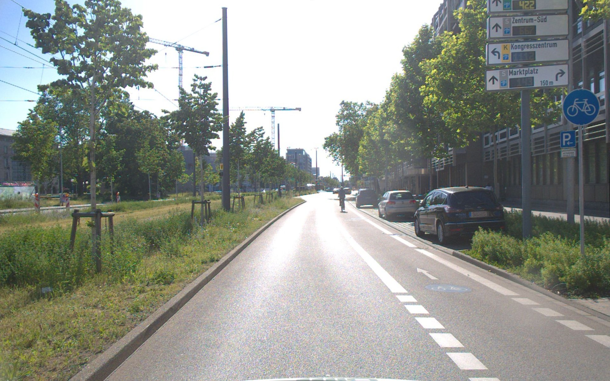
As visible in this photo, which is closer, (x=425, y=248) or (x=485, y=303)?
(x=485, y=303)

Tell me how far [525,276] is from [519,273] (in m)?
0.25

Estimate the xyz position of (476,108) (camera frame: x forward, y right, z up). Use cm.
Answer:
(1912, 622, 280)

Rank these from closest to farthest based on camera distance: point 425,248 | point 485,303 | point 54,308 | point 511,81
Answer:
point 54,308
point 485,303
point 511,81
point 425,248

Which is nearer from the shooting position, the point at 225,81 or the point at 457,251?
the point at 457,251

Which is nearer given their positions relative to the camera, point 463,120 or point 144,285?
point 144,285

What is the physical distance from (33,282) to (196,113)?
11.7 metres

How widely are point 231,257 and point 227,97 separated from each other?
14.8 meters

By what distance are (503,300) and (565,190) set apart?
2699 centimetres

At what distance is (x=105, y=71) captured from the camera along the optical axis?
8.54m

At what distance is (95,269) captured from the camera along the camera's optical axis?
869 cm

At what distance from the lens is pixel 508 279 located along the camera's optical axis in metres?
9.47

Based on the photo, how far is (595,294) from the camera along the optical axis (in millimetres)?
7858

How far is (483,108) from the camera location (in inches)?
753

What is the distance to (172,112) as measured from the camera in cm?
1825

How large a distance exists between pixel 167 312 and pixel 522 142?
122ft

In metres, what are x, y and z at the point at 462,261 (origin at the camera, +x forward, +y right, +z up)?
(11.90, 3.53, -1.64)

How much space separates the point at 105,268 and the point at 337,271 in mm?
4240

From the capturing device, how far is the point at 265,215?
27.3 meters

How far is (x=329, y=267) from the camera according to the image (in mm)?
10474

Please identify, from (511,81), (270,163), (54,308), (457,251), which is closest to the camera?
(54,308)

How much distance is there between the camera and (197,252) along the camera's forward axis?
445 inches

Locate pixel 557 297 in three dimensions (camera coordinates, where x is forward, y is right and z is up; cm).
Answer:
(790, 380, -162)
